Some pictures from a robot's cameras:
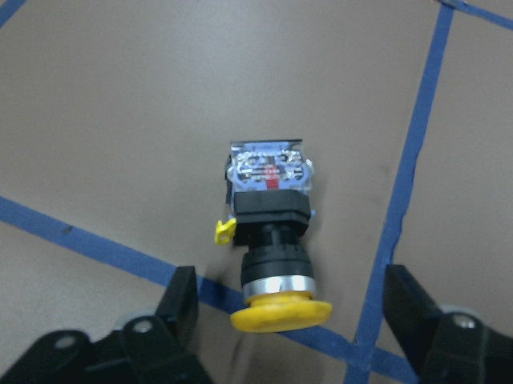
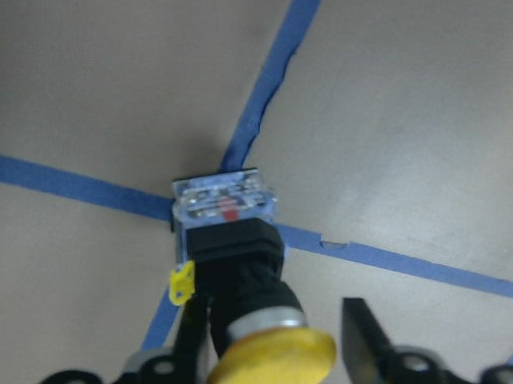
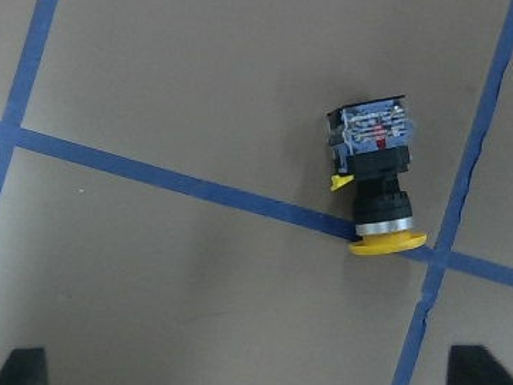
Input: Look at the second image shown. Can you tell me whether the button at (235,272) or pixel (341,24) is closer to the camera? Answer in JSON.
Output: {"value": "button at (235,272)"}
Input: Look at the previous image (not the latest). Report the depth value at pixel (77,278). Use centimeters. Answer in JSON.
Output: {"value_cm": 18.5}
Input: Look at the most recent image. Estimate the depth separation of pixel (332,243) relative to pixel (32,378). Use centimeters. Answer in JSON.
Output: {"value_cm": 22.9}
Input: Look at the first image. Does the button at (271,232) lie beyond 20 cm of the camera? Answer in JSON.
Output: {"value": false}
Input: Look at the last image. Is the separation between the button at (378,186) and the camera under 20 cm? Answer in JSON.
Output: {"value": false}
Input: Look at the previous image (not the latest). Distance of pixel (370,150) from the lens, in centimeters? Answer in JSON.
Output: {"value_cm": 20.1}
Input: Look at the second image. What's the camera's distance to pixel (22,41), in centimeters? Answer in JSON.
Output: {"value_cm": 14.3}
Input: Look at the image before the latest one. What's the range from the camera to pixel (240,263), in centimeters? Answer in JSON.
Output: {"value_cm": 15.0}
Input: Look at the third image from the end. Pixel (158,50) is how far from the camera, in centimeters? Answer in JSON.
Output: {"value_cm": 21.3}
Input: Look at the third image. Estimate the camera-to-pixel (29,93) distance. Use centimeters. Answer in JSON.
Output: {"value_cm": 32.4}
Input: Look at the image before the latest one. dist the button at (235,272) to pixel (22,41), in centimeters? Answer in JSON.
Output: {"value_cm": 9.5}
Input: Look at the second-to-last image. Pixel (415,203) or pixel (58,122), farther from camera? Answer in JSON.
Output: {"value": "pixel (415,203)"}
